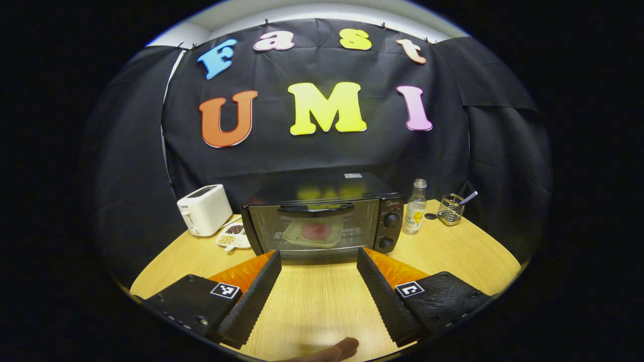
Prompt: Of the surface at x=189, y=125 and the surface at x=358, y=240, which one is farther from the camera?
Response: The surface at x=189, y=125.

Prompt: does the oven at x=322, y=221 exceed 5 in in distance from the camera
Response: Yes.

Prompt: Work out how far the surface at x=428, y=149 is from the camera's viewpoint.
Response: Approx. 25.1 in.

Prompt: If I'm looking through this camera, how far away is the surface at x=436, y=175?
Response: Approx. 26.0 in.

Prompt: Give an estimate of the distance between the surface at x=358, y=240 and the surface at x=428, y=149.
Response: Approx. 25.2 in.

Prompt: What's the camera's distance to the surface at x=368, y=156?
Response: Approx. 26.2 in.

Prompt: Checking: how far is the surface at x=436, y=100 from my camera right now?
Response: Approx. 21.7 in.

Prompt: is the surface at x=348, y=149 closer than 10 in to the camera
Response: No.

